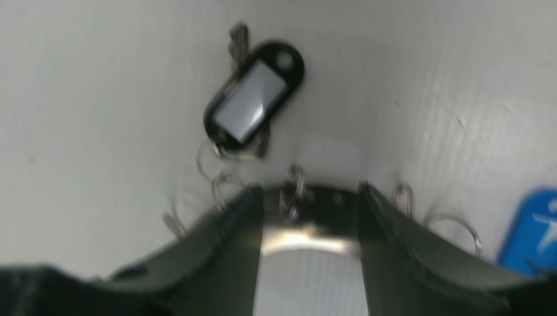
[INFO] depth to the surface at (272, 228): 17 cm
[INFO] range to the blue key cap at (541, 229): 15 cm
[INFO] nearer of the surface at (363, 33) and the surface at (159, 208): the surface at (363, 33)
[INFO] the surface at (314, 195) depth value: 17 cm
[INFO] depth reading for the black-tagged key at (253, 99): 16 cm
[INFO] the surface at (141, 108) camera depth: 17 cm
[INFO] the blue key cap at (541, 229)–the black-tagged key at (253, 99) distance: 13 cm
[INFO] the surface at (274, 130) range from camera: 17 cm
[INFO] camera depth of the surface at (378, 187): 16 cm
